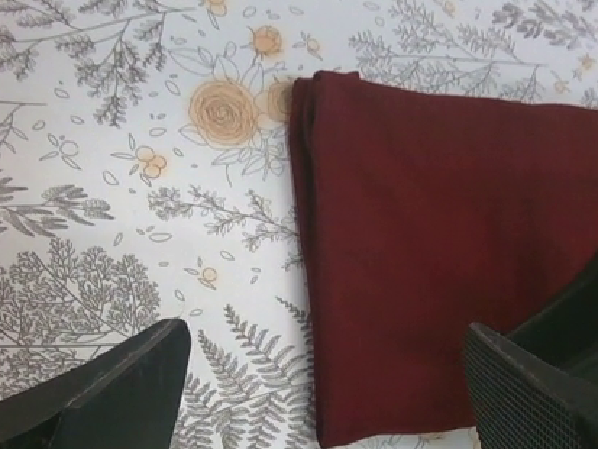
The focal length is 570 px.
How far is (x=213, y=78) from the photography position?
33.0cm

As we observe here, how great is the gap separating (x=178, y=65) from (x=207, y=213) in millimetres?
85

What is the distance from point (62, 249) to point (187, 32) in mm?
140

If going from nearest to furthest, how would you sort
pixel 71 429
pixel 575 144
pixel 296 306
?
pixel 71 429
pixel 296 306
pixel 575 144

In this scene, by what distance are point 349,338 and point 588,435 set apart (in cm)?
22.8

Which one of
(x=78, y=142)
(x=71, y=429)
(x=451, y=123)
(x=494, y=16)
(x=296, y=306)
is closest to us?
(x=71, y=429)

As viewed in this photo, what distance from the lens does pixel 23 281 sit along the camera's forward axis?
0.272 m

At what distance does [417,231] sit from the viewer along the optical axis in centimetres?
32.7

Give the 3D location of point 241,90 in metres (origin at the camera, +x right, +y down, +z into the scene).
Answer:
(-0.033, -0.077, 0.335)

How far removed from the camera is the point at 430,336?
0.313m

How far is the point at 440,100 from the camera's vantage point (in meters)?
0.355

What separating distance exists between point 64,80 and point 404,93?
0.188m

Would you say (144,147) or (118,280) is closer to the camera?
(118,280)

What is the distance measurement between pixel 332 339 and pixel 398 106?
0.144 meters

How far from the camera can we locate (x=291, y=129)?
1.104 ft

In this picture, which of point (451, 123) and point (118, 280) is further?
point (451, 123)

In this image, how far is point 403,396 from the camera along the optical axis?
1.002 ft

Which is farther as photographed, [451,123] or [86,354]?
[451,123]

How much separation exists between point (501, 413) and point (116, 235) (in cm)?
22.7

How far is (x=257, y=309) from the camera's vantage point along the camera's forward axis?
308 mm

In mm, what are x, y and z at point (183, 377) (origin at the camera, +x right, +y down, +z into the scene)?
(-30, 40, 148)

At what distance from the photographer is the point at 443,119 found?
0.354 metres

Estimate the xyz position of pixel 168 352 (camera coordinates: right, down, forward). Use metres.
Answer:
(-0.031, 0.030, 0.134)
